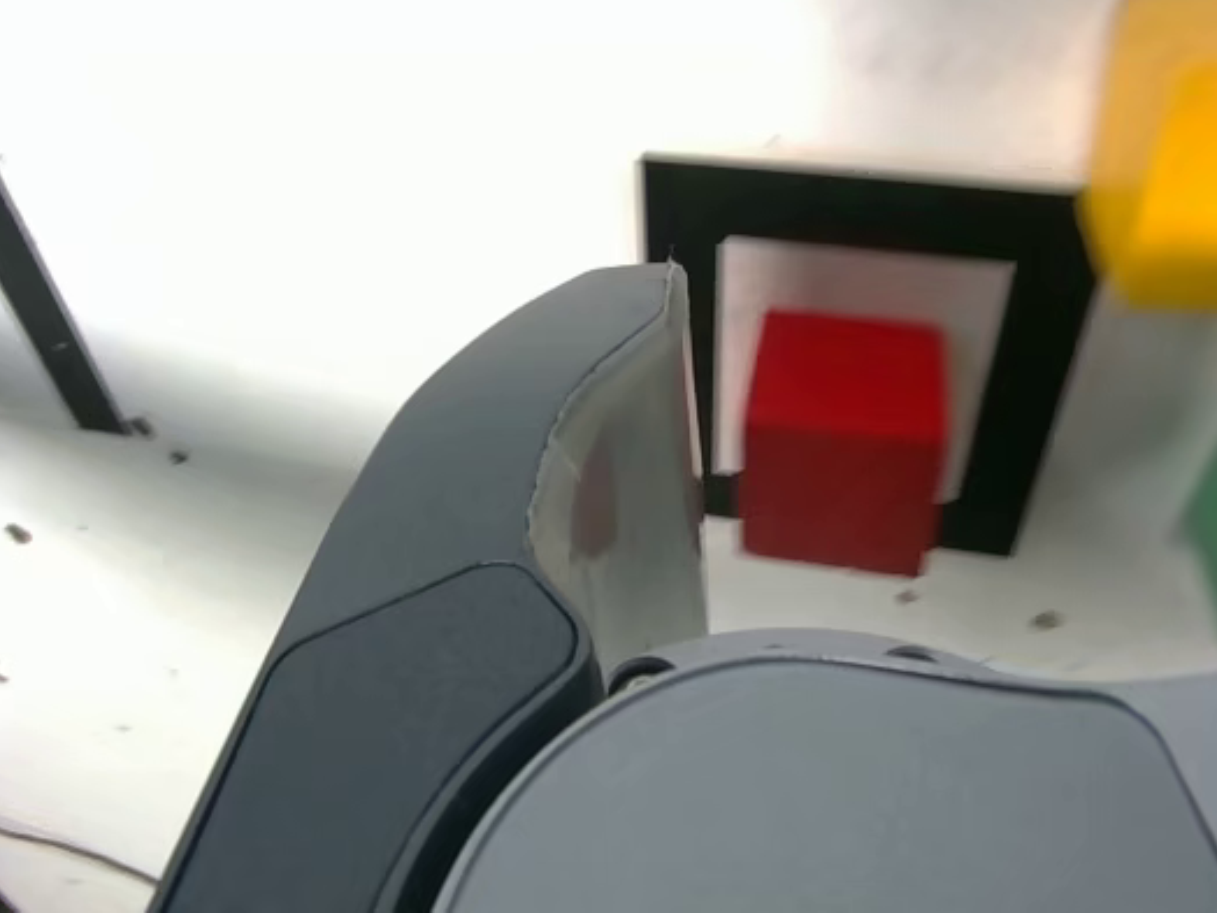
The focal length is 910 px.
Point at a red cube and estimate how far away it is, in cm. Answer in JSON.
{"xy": [846, 412], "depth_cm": 17.7}
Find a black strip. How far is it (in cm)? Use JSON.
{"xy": [91, 396], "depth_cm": 27.6}
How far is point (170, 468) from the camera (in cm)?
29.0
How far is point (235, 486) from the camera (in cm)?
28.8
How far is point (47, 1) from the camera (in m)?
0.197
